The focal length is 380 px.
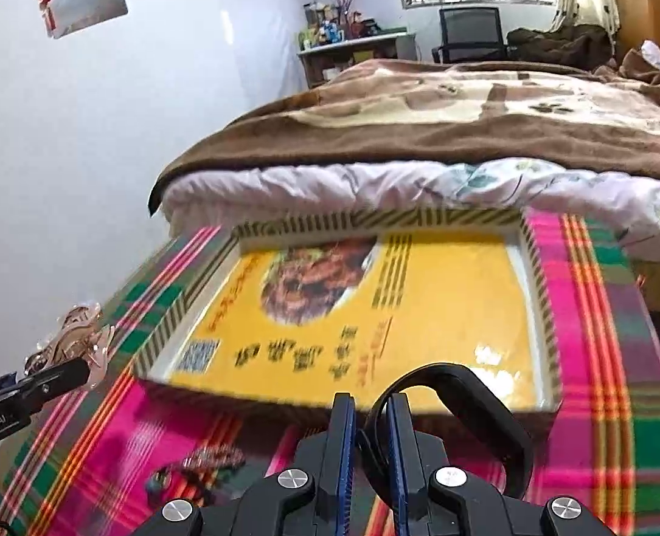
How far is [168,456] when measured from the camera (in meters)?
0.243

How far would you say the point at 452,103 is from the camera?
97.9cm

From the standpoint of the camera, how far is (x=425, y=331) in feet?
0.912

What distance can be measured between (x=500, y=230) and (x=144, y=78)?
5.479ft

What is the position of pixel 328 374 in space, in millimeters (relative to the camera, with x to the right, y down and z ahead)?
(-2, 78, 268)

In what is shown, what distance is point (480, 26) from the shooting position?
2044mm

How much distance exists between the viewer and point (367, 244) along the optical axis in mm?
397

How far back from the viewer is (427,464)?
0.248ft

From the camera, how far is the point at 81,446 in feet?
0.871

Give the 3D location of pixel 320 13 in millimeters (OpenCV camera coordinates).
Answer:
(-121, -1969, 2392)

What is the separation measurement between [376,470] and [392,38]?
2647 millimetres

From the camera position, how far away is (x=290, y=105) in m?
1.108

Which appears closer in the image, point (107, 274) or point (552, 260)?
point (552, 260)

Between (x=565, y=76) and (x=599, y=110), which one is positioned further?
(x=565, y=76)

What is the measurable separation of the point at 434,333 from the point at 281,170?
604 millimetres

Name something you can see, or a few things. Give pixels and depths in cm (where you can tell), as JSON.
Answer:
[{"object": "brown blanket", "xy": [489, 129], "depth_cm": 76.9}, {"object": "black band", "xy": [467, 408]}, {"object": "yellow tray", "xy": [449, 292], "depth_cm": 30.6}]

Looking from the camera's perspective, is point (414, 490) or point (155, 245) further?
point (155, 245)

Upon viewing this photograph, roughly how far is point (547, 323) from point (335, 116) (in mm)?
897
